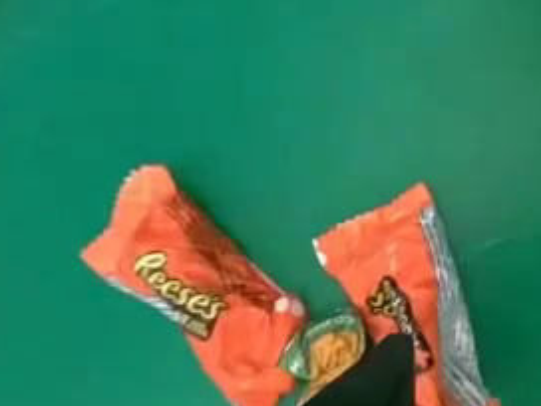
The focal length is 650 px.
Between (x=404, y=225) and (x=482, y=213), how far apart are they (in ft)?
0.078

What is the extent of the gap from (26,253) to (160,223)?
56mm

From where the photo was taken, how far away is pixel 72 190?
228 mm

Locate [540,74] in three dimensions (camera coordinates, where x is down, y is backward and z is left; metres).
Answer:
(-0.038, -0.179, -0.078)

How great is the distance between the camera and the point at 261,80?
0.209 meters

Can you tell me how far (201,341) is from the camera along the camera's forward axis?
0.187m

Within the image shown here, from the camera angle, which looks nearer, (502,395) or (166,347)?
(502,395)

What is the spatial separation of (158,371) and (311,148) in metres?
0.086

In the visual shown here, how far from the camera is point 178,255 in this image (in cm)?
19.4

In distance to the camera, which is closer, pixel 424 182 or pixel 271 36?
pixel 424 182

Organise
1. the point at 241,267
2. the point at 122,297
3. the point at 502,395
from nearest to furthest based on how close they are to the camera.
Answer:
the point at 502,395 → the point at 241,267 → the point at 122,297

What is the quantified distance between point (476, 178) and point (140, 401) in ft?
0.416

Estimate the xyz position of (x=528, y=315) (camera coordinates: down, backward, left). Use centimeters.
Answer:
(3.2, -17.4, -7.4)

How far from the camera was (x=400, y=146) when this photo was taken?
19.2 cm

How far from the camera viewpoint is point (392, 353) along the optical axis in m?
0.092

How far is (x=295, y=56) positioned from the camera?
0.674 feet

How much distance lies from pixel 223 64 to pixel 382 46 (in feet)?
0.167

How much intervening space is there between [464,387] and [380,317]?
3.0 centimetres

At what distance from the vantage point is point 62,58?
0.233 meters

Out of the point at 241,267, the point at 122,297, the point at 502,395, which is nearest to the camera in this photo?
the point at 502,395

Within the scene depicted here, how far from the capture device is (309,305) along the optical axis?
19.7 cm

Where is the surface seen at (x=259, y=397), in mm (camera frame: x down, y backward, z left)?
(56, -187, 3)

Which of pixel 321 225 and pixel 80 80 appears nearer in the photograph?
pixel 321 225
